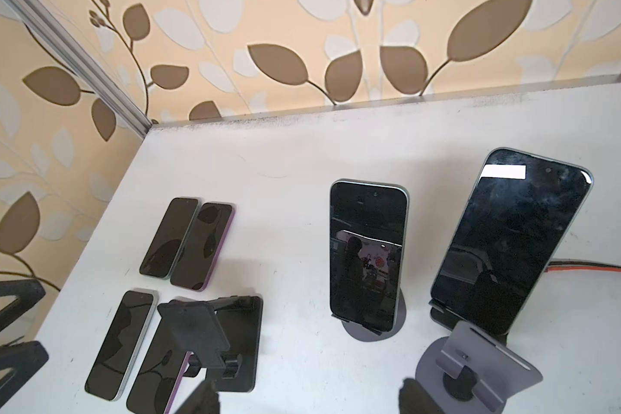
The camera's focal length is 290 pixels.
Hit the purple phone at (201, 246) from its left side, as seen in the image: would it move toward the picture's middle? Yes.
Suppose the robot wants the black phone stand at (216, 329) to leave its view as fast as possible. Should it rotate the camera right or left? Right.
Measuring the gap starting at the purple phone and ending at the gripper, which direction would the ruler point, from the camera's view, right or left? Right.
If the black phone stand at (216, 329) slid sideways at a constant speed, which way, left or right, would get it out of the photo later? Right.
